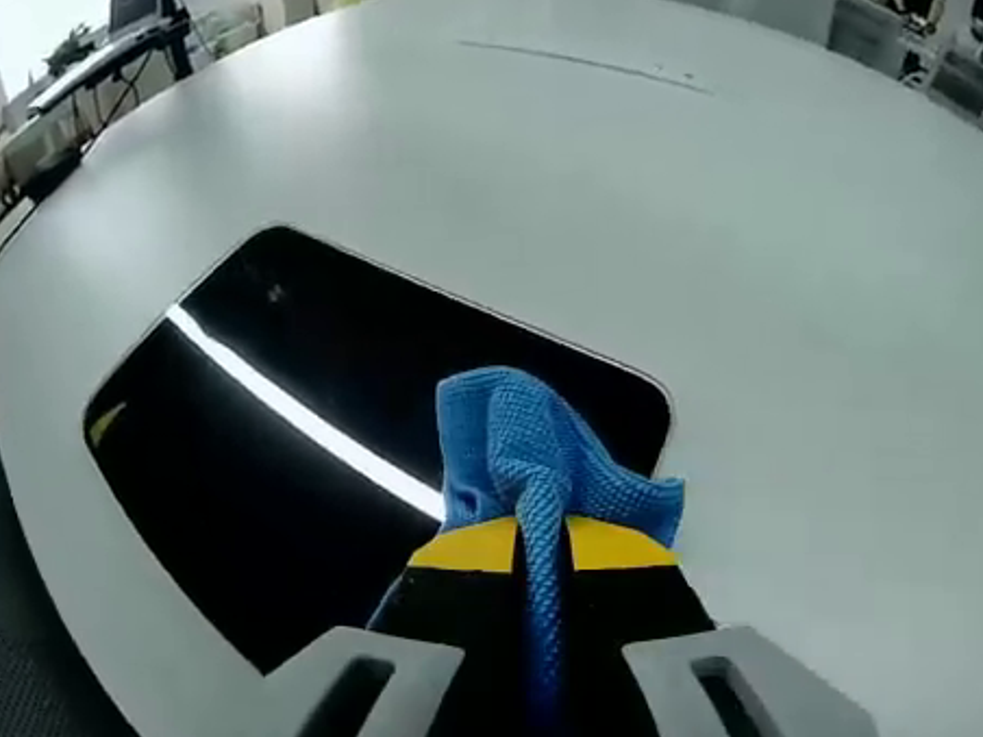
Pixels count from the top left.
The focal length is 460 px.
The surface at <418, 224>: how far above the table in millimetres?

Relative to the table, the height of the surface at <418, 224> is 0 mm.

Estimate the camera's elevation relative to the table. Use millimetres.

The camera is 143 mm above the table.

